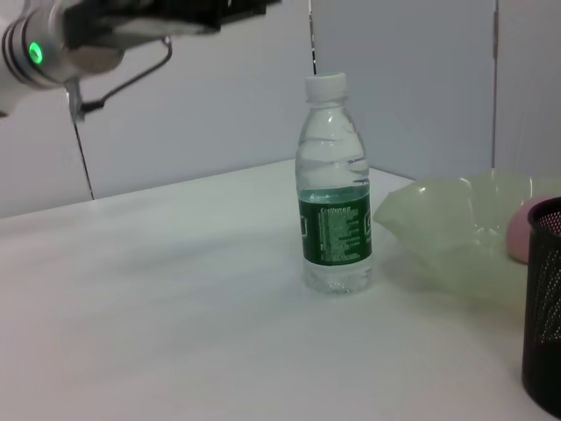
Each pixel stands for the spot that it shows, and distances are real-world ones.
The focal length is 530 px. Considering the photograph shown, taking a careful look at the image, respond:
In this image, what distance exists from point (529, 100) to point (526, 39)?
0.06m

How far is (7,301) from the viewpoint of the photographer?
0.50 meters

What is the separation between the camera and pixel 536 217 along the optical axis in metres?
0.30

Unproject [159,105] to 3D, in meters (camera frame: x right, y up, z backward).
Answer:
(-0.197, 0.165, -0.828)

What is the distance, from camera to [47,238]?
2.160 feet

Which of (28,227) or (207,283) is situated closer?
(207,283)

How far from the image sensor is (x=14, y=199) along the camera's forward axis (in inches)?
30.76

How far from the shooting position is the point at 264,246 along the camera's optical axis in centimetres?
56.8

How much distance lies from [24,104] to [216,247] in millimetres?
390

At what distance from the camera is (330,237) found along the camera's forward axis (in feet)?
1.39

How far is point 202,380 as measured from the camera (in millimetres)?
352

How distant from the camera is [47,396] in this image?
352 millimetres

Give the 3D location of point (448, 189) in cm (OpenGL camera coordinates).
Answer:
(16.3, 2.3, -53.5)

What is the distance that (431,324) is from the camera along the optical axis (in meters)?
0.39

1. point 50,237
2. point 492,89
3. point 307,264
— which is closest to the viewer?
point 307,264

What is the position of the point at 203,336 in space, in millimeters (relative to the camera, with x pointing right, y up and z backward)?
(-63, -95, -404)

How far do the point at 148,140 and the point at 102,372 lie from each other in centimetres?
52.3

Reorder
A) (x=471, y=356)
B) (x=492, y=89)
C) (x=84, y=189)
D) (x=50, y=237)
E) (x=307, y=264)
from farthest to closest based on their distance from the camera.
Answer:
(x=84, y=189) → (x=50, y=237) → (x=492, y=89) → (x=307, y=264) → (x=471, y=356)

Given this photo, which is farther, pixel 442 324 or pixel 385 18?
pixel 385 18

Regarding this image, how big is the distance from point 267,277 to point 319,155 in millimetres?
138

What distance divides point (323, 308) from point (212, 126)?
0.52 m

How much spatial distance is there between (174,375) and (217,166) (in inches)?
22.36

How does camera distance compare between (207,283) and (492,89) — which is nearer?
(207,283)
